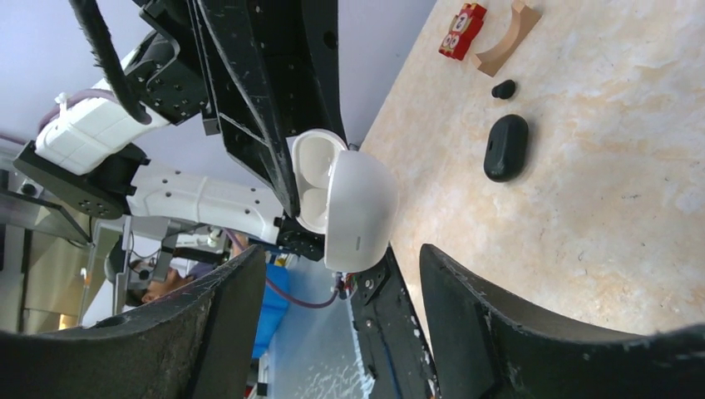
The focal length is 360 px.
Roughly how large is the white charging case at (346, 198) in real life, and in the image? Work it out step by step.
True size ≈ 5.6 cm
Opposite edges: (342, 141), (353, 271)
Size in the image = √((353 - 342)² + (271 - 141)²) = 130 px
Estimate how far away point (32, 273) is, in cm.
369.9
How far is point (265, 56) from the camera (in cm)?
19.1
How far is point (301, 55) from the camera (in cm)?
19.2
